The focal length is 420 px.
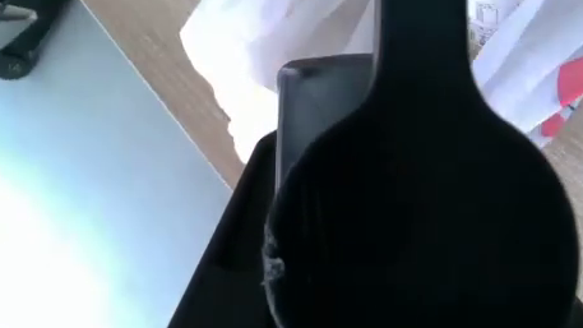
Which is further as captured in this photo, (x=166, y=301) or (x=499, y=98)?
(x=166, y=301)

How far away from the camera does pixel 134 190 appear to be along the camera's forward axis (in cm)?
132.0

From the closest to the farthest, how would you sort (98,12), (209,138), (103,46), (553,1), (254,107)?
(553,1), (254,107), (209,138), (98,12), (103,46)

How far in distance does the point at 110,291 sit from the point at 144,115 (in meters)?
0.55

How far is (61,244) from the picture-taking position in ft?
4.58

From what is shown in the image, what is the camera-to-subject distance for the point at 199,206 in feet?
4.02

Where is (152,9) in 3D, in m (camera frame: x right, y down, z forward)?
(-0.119, -0.133, 0.367)

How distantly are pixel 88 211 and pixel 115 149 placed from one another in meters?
0.21

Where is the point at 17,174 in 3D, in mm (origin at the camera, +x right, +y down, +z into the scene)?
(-967, 36, 1525)

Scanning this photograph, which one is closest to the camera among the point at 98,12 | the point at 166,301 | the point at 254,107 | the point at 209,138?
the point at 254,107

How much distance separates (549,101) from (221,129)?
0.22m

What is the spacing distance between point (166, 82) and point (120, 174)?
3.603ft

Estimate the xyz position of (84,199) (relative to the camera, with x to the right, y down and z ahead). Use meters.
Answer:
(-0.668, 0.116, 1.390)

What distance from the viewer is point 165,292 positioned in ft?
4.01

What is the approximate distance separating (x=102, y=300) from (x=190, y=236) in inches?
14.28

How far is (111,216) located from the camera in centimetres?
133.8

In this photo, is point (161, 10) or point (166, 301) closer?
point (161, 10)

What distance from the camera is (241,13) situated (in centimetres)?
25.2

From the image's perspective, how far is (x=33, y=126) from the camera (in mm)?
1538

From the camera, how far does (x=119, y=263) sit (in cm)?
129.8

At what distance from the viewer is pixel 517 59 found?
0.17 m

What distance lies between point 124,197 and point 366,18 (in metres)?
1.22

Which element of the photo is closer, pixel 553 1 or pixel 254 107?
pixel 553 1
